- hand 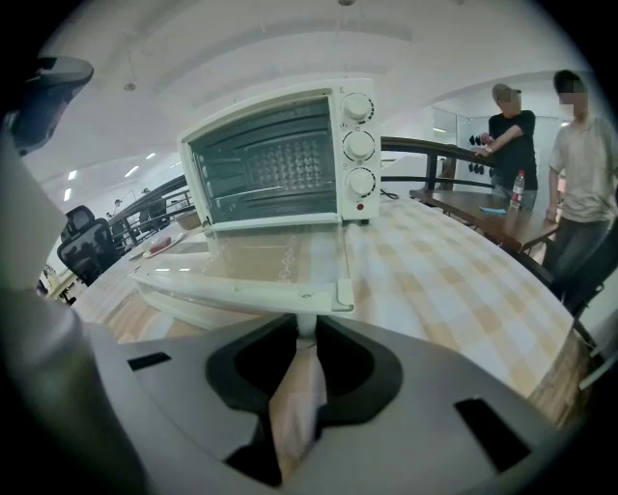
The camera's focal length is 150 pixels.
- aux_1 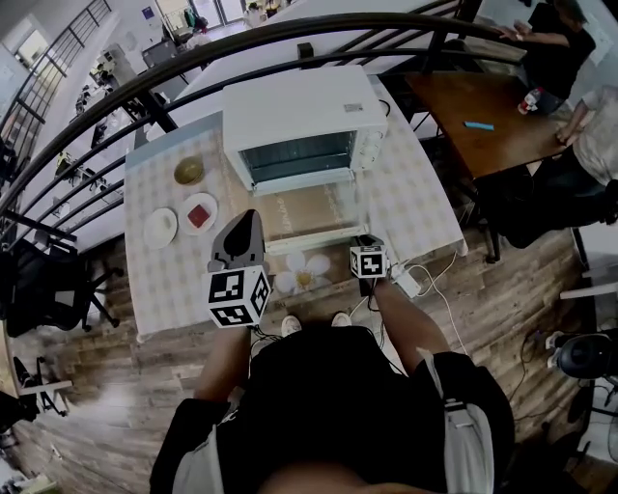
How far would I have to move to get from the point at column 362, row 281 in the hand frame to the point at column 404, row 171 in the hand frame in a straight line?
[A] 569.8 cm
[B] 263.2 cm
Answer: B
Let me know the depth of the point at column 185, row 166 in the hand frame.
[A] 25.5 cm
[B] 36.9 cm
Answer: A
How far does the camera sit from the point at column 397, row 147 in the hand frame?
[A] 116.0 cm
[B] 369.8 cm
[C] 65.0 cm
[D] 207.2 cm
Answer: C
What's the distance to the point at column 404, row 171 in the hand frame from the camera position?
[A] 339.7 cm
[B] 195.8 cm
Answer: B
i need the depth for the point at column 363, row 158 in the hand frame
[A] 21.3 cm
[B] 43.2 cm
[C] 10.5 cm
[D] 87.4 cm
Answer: A
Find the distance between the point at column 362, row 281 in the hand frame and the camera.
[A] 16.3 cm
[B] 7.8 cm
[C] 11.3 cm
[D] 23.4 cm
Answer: A
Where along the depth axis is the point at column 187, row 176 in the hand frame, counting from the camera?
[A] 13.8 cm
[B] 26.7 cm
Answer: B
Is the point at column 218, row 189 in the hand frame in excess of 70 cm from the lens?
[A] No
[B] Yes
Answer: A
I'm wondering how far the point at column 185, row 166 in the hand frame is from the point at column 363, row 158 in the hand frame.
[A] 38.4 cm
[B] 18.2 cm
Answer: A
